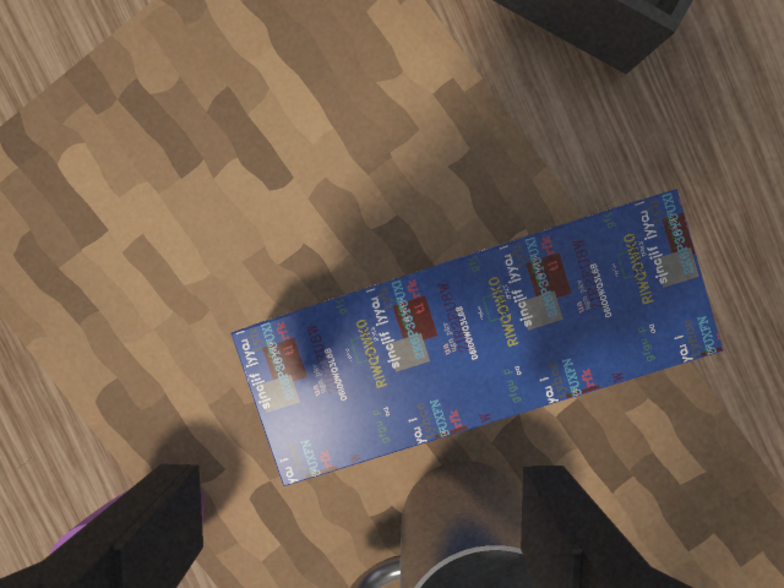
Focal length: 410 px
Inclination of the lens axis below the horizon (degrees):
87
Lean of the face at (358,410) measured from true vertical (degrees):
90
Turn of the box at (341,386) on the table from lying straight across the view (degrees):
18
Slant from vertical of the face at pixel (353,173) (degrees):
90
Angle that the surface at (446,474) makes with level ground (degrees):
88
